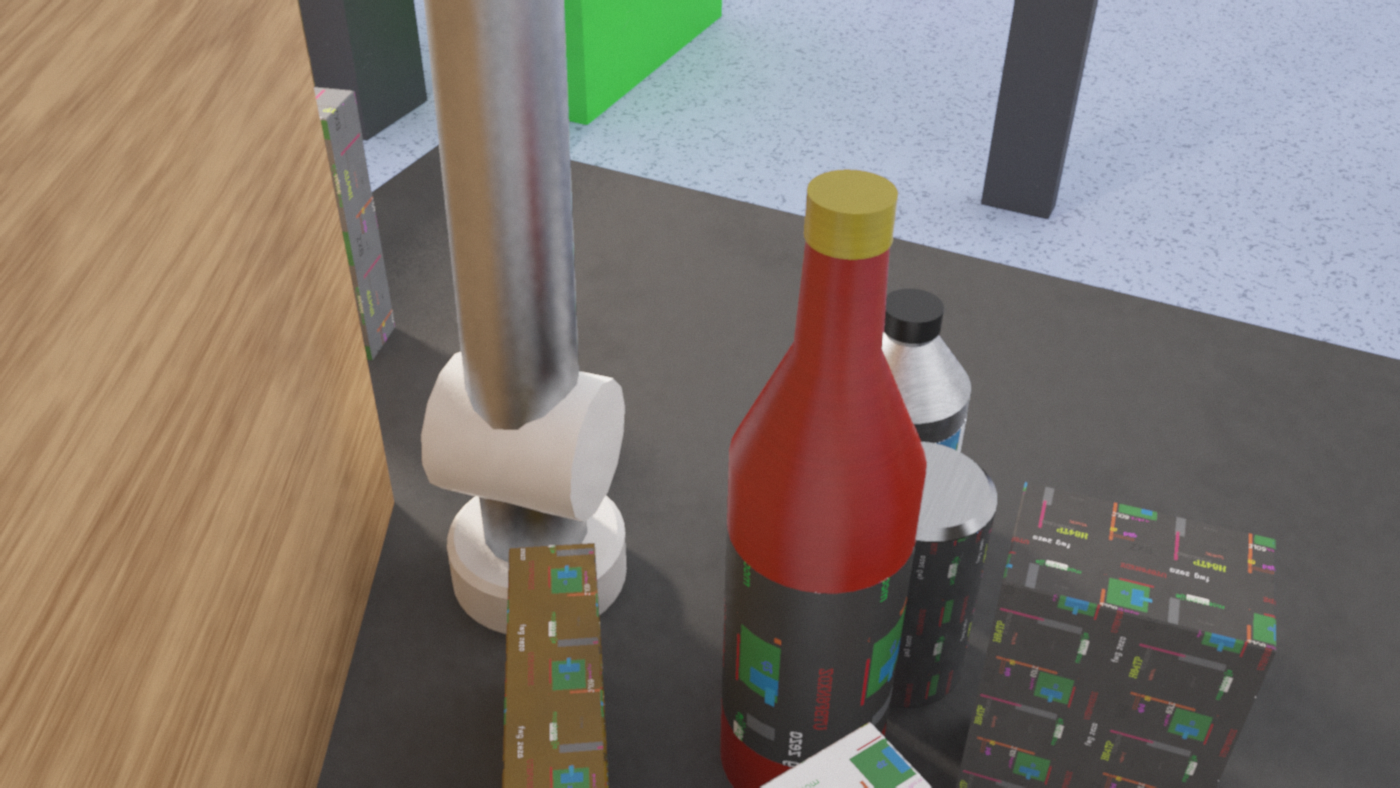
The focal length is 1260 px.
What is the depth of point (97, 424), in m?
0.36
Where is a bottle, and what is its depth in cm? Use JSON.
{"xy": [821, 505], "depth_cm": 45.2}
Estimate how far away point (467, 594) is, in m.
0.65
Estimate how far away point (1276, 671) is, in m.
0.64
